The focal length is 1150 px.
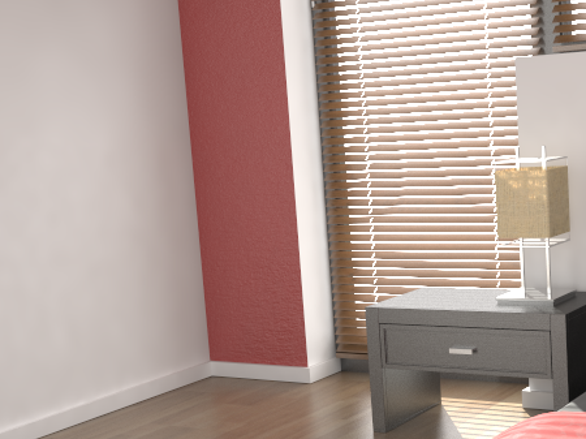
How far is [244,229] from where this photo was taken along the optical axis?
4.70 m

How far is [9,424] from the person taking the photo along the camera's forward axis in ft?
13.1

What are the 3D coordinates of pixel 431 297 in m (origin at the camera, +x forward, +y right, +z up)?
(3.86, 0.47, -0.26)

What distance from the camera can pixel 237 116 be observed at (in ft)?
15.3

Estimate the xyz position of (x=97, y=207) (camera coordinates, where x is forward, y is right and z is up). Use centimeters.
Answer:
(437, -72, 4)

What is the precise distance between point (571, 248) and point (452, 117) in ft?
2.51

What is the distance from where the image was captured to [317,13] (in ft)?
15.1

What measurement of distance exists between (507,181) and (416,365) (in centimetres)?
66

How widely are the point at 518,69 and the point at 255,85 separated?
1165 millimetres

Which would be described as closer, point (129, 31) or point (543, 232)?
point (543, 232)

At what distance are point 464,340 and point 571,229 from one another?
0.56 metres

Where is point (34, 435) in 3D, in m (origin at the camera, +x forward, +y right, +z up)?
(4.07, -0.90, -0.76)

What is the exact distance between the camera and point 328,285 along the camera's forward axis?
4.73 meters

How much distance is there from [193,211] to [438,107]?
1.13 m

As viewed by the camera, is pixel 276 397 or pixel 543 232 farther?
pixel 276 397

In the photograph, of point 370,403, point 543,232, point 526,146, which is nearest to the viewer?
point 543,232

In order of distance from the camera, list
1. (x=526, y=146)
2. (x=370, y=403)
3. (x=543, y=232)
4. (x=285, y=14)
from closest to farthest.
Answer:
(x=543, y=232)
(x=526, y=146)
(x=370, y=403)
(x=285, y=14)

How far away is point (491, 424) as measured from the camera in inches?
149

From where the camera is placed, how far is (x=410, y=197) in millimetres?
4519

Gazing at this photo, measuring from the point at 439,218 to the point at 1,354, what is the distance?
5.46 ft

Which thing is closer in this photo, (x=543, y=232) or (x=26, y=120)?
(x=543, y=232)

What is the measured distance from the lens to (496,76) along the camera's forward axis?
4185mm

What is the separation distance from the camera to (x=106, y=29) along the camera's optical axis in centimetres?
443
